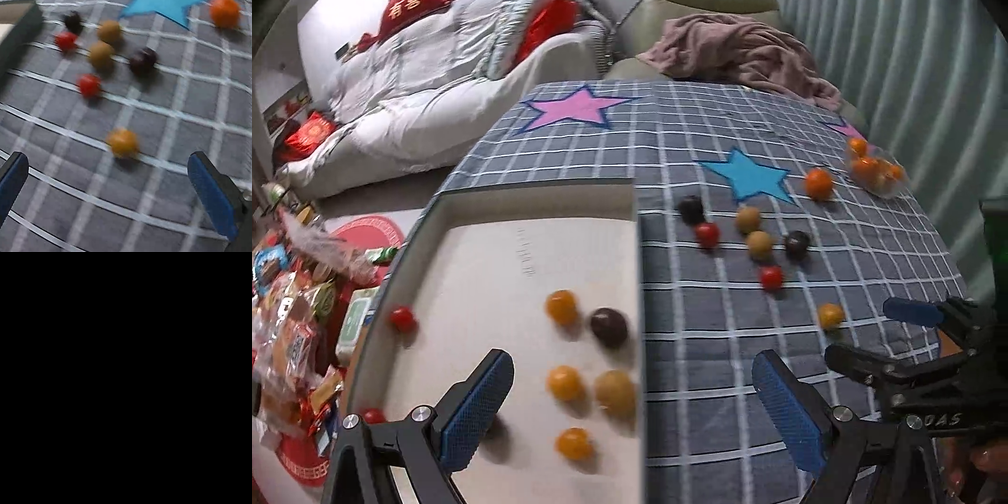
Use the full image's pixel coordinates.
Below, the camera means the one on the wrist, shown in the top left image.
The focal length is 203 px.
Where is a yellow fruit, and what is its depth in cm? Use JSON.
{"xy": [123, 143], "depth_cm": 13.8}
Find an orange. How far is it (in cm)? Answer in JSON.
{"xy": [225, 12], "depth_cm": 17.8}
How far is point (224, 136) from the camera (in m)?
0.141
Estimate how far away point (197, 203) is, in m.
0.121
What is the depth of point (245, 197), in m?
0.062
